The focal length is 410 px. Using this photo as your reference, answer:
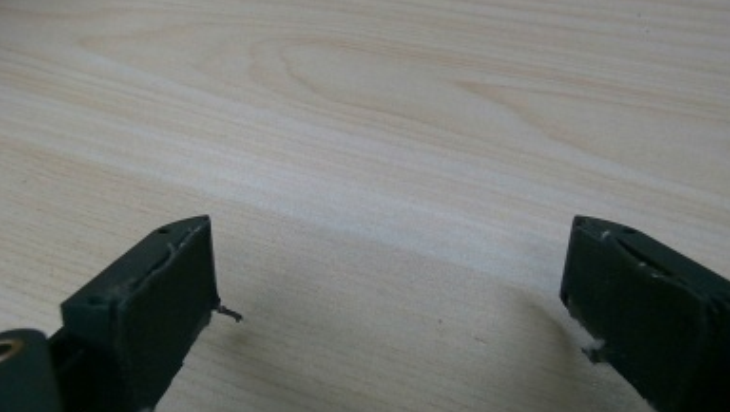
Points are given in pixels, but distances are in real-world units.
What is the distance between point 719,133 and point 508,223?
7.9cm

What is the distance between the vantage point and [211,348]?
10.1 centimetres

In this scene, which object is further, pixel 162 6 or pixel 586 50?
pixel 162 6

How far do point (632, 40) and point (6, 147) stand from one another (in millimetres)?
230

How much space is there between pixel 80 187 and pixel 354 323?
9.8 cm

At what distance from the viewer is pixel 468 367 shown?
0.323ft

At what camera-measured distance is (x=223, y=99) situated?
0.148 meters

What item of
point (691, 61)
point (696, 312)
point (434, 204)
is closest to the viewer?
point (696, 312)

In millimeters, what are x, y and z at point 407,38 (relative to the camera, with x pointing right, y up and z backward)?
(17, 66, -163)

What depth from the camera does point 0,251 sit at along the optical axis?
0.117 m

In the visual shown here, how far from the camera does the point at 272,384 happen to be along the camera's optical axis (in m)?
0.097

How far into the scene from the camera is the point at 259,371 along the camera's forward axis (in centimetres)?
9.8

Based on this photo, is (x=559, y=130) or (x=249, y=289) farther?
(x=559, y=130)

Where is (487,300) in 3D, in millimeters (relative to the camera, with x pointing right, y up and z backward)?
(32, -25, -107)

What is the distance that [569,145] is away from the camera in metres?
0.133

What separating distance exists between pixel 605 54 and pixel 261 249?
0.469 ft

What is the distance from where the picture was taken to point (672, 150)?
0.432ft

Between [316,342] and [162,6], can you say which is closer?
[316,342]

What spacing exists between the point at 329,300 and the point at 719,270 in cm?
10.3

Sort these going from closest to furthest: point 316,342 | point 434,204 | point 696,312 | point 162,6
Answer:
point 696,312 < point 316,342 < point 434,204 < point 162,6

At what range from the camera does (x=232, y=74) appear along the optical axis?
154 mm

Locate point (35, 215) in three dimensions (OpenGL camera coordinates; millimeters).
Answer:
(-102, -3, -123)

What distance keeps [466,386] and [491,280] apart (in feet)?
0.092
